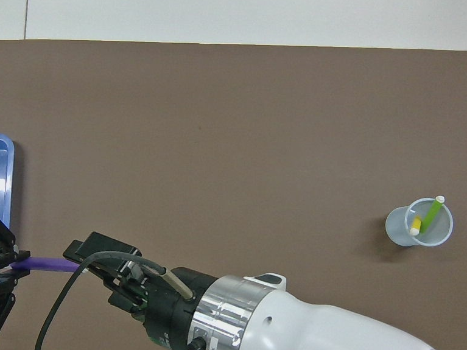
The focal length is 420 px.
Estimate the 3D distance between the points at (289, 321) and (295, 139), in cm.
65.5
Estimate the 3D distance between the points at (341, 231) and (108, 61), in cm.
63.0
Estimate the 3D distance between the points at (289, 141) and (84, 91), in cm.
46.5
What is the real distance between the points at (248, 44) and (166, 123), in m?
0.260
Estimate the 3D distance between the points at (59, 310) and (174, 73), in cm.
56.0
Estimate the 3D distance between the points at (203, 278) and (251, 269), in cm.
50.7
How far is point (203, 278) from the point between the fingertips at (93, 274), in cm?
16.0
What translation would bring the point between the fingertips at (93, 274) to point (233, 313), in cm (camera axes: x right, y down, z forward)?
14.6, 0.5, -14.9
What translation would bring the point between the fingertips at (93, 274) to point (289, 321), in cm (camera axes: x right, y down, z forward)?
18.5, 0.7, -16.7
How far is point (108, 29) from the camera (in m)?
0.934
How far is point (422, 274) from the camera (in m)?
0.861
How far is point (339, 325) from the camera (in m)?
0.288
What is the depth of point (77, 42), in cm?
92.8
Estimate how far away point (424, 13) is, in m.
0.950
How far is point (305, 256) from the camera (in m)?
0.867
